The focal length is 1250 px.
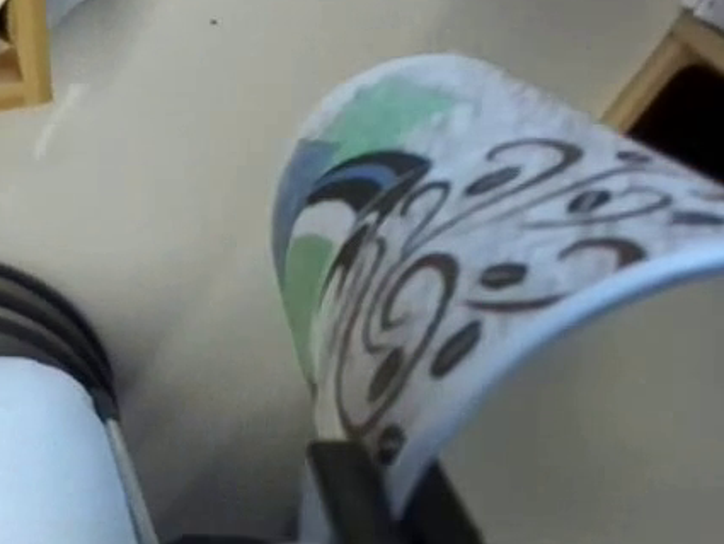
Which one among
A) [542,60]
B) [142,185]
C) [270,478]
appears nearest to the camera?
[142,185]

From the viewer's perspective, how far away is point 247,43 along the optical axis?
0.424 metres

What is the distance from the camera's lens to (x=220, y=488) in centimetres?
54.4

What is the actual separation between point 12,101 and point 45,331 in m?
0.124

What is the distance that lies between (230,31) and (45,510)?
0.168 meters

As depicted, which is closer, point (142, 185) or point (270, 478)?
point (142, 185)

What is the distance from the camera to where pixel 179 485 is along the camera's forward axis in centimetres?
53.4

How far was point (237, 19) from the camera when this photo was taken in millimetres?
417

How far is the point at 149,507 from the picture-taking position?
0.534 meters

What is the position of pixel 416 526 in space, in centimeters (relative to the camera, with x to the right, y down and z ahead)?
(0.6, 3.0, 14.6)

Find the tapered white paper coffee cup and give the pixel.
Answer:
[503,244]

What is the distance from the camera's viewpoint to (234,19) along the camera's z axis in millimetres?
417

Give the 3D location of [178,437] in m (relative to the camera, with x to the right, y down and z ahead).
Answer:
(-0.077, 0.069, 0.517)

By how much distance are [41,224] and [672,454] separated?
0.262 m

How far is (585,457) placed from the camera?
9.60 inches

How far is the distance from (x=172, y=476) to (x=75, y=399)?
126mm

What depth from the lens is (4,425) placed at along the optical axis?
1.237ft

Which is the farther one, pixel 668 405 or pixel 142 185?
pixel 142 185
